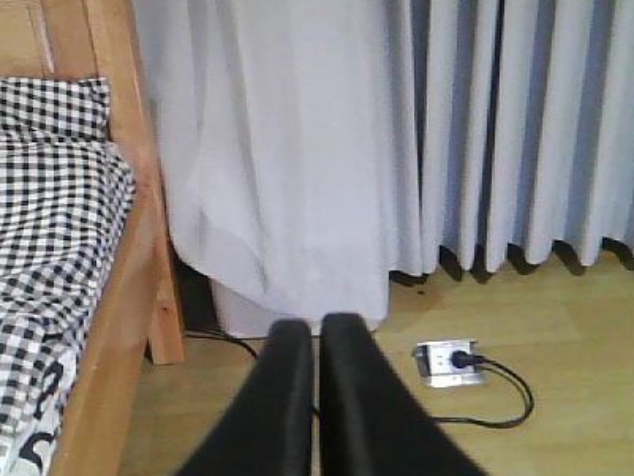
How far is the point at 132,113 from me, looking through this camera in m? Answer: Roughly 1.27 m.
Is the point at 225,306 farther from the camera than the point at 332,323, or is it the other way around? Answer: The point at 225,306.
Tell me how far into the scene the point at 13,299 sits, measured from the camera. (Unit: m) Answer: Roughly 0.82 m.
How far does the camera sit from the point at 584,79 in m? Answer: Roughly 1.53 m.
